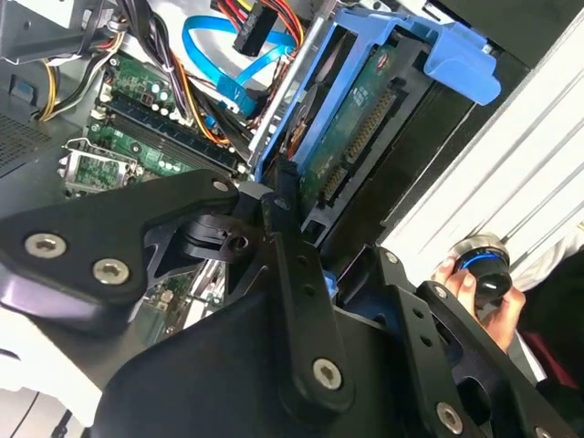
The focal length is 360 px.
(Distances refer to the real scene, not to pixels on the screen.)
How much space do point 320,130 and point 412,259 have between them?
1.175 ft

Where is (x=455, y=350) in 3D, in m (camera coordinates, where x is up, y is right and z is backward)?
(-0.038, 0.048, -0.103)

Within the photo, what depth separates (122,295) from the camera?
6.3cm

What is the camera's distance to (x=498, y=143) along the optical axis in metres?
0.380

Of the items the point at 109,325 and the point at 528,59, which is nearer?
the point at 109,325

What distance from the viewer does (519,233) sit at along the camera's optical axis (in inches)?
17.10

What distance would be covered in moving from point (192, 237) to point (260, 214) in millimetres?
22

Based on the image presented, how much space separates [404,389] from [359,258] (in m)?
0.057

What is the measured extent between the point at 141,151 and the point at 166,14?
0.134 meters

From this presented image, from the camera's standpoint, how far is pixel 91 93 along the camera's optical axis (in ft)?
1.170

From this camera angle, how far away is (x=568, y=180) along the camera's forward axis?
15.61 inches

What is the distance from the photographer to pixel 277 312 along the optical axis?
0.074 metres

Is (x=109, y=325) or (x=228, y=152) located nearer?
(x=109, y=325)

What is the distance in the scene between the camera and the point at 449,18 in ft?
0.569

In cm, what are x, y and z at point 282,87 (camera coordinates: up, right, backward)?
(7.8, -0.5, -21.5)

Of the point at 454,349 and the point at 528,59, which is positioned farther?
the point at 528,59

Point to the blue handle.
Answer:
(461, 62)

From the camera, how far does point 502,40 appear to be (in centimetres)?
17.4
